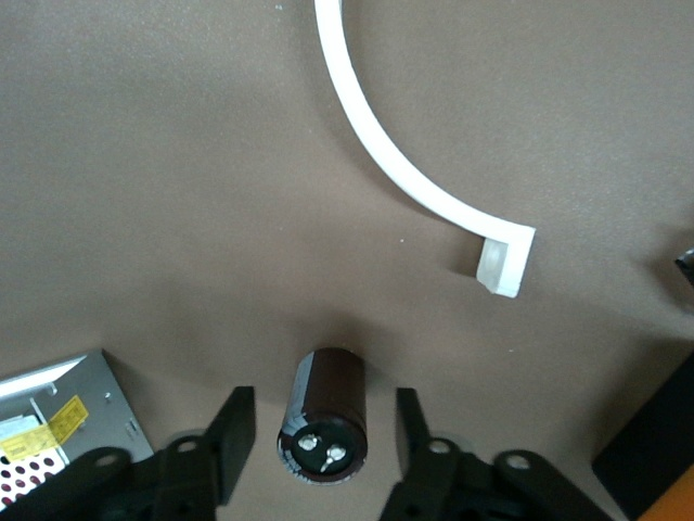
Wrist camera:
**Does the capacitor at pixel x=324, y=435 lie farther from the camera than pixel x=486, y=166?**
no

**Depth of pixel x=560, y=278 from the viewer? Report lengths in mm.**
165mm

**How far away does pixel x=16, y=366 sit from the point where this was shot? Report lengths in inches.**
7.2in

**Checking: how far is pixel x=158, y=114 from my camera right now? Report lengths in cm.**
15.3cm

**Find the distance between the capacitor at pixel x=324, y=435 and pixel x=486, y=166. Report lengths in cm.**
11.0cm

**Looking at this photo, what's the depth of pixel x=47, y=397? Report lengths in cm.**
15.2cm

